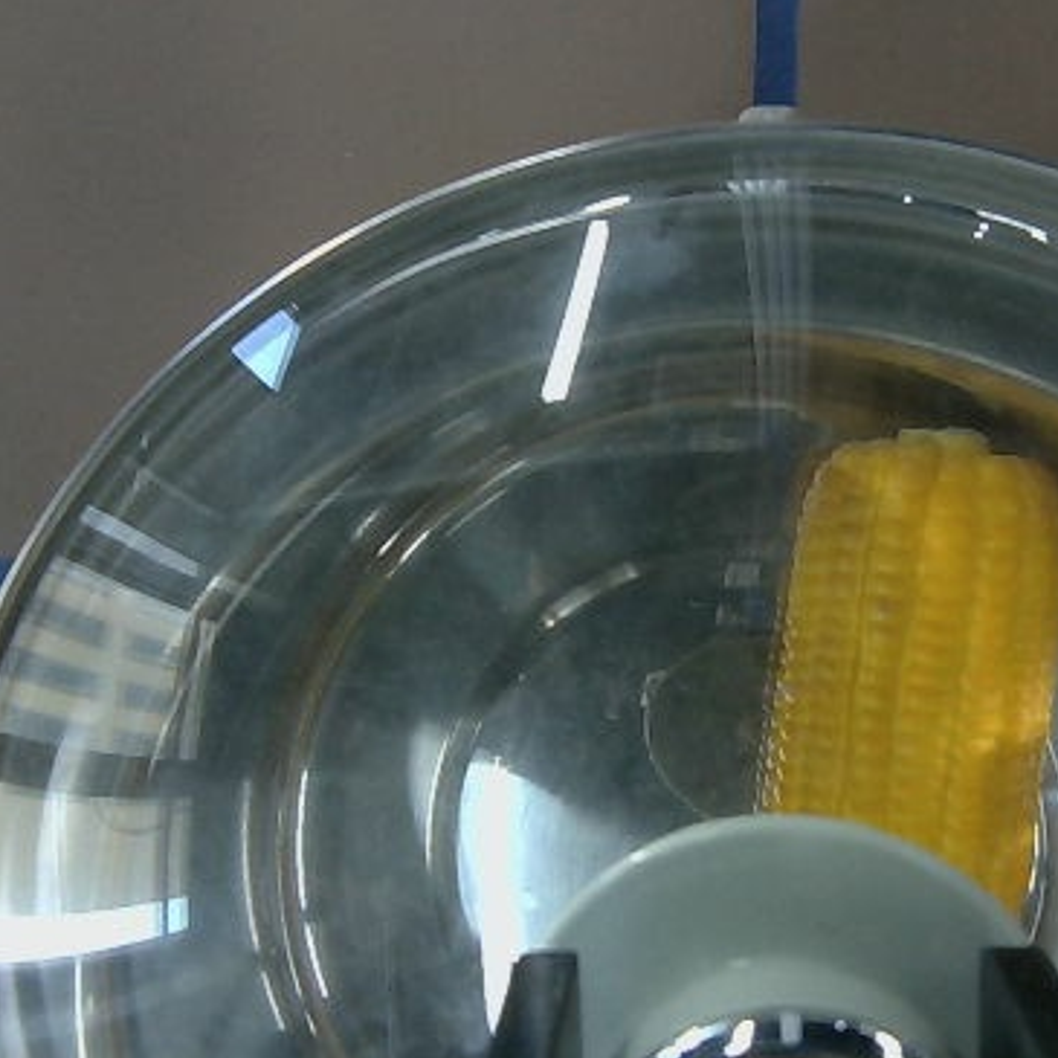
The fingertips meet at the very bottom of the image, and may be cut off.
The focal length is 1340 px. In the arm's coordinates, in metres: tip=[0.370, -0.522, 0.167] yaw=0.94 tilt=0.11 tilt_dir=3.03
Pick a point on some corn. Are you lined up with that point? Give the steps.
Corn: pixel (931, 557)
Going straight down, the gripper lands at: (778, 1022)
Error right in the picture ≈ 0.028 m
Error up in the picture ≈ 0.054 m
Picture right, in the arm's axes = (cos(yaw), sin(yaw)) = (cos(0.94), sin(0.94)) = (0.590, 0.808)
Picture up, in the arm's axes = (-sin(yaw), cos(yaw)) = (-0.808, 0.590)
Move = error right × picture right + error up × picture up = 0.028 × (0.590, 0.808) + 0.054 × (-0.808, 0.590) = (-0.027, 0.054) m
Target = tip + move = (0.370, -0.522) + (-0.027, 0.054) = (0.343, -0.468) m
Distance to move = √((-0.027)² + 0.054²) = 0.060 m
Lined up (within 0.02 m)? 0.060 ≥ 0.02, so no
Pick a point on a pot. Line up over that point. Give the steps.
Pot: pixel (389, 621)
Going straight down, the gripper lands at: (778, 1022)
Error right in the picture ≈ -0.069 m
Error up in the picture ≈ 0.042 m
Picture right, in the arm's axes = (cos(yaw), sin(yaw)) = (cos(0.94), sin(0.94)) = (0.590, 0.808)
Picture up, in the arm's axes = (-sin(yaw), cos(yaw)) = (-0.808, 0.590)
Move = error right × picture right + error up × picture up = -0.069 × (0.590, 0.808) + 0.042 × (-0.808, 0.590) = (-0.075, -0.031) m
Target = tip + move = (0.370, -0.522) + (-0.075, -0.031) = (0.295, -0.553) m
Distance to move = √((-0.075)² + (-0.031)²) = 0.081 m
Already lined up (within 0.02 m)? 0.081 ≥ 0.02, so no
